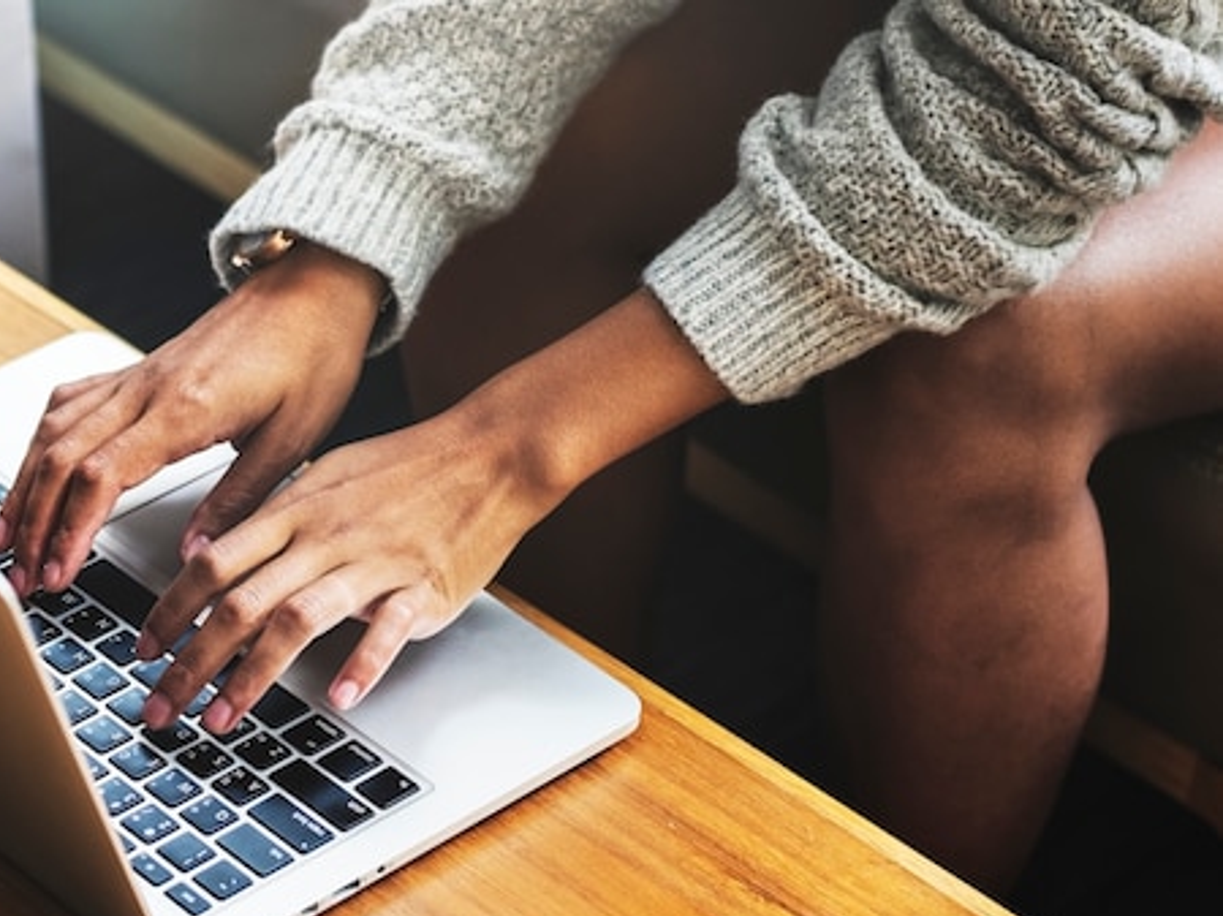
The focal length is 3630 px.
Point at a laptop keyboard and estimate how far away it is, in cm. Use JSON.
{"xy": [180, 767], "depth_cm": 127.7}
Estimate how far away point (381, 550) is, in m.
1.333
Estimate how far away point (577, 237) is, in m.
1.611
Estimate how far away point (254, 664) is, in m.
1.283
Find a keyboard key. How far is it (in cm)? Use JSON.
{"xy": [322, 795], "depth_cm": 127.1}
